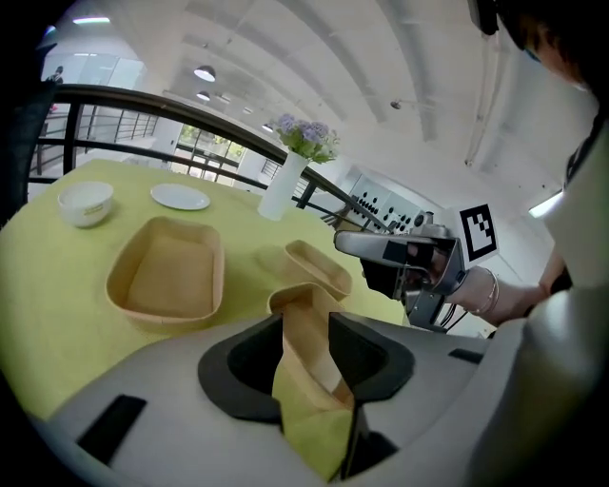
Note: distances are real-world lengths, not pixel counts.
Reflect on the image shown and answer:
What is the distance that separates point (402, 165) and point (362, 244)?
14.548 feet

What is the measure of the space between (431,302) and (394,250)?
0.082 metres

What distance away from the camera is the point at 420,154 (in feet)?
9.287

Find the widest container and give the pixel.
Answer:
(166, 271)

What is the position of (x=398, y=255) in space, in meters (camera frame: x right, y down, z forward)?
(0.094, 0.013, 0.131)

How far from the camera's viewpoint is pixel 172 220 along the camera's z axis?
17.5 centimetres

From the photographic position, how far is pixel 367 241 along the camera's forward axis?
14.4 cm

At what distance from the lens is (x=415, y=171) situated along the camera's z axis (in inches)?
117.17

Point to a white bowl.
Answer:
[85,203]

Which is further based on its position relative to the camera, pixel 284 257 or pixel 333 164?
pixel 333 164

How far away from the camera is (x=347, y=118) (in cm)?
378.9

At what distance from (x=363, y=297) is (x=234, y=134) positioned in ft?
2.696

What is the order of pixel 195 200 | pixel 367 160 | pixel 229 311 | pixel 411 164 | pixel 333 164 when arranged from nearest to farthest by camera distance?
pixel 229 311 → pixel 195 200 → pixel 411 164 → pixel 367 160 → pixel 333 164

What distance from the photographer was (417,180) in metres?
2.980

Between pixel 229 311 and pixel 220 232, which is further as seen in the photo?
pixel 220 232

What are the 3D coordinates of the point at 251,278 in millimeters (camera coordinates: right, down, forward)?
(-91, 61, 229)

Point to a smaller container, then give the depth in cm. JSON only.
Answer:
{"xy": [318, 266], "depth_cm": 36.3}

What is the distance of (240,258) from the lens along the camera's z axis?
25.4cm

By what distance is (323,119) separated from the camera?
4.279m

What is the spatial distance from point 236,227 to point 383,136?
4933 mm
